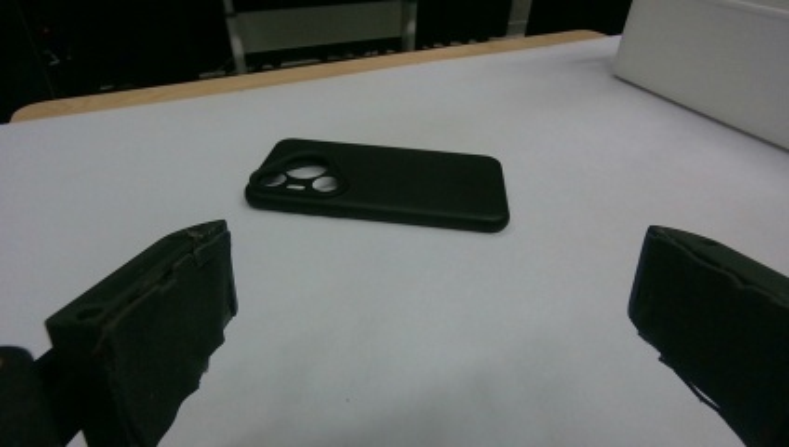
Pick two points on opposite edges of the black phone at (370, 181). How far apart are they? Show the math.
Actual size ≈ 16.0 cm
Endpoints: (257, 170), (505, 196)
Apparent size = √((505 - 257)² + (196 - 170)²) = 249 px
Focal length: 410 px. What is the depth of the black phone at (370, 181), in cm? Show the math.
Distance from the camera = focal length × actual size / apparent size = 410 × 16.0 / 249 = 26.3 cm
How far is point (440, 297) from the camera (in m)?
0.204
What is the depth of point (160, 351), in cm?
6.5
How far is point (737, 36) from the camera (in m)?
0.339
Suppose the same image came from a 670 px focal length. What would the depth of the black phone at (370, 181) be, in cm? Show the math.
Distance from the camera = focal length × actual size / apparent size = 670 × 16.0 / 249 = 43.1 cm
